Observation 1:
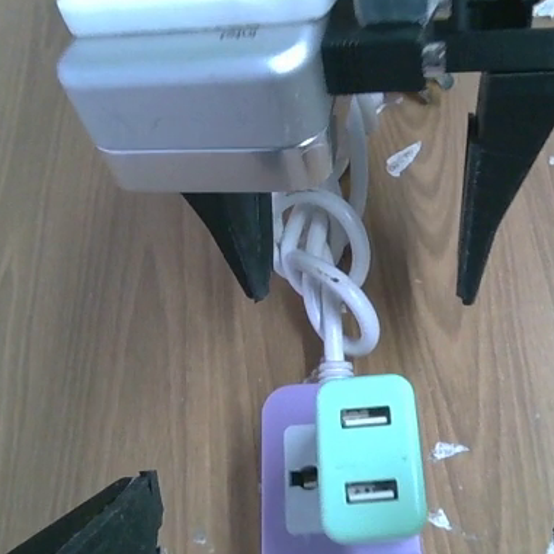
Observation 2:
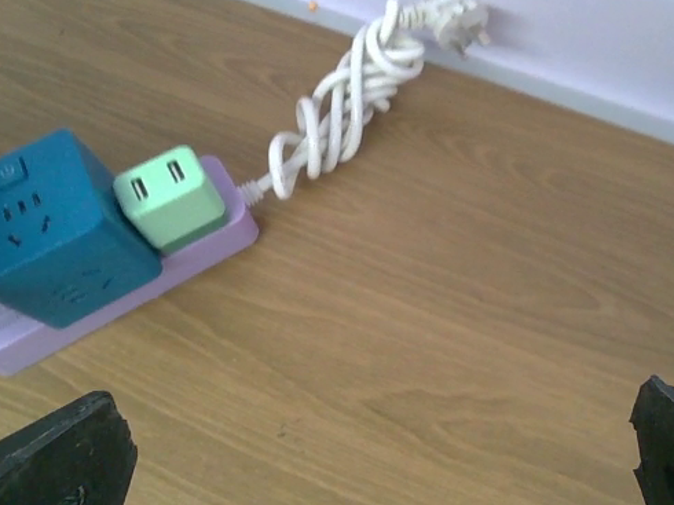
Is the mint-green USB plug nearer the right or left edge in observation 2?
Left.
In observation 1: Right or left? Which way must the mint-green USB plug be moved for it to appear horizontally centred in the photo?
Left.
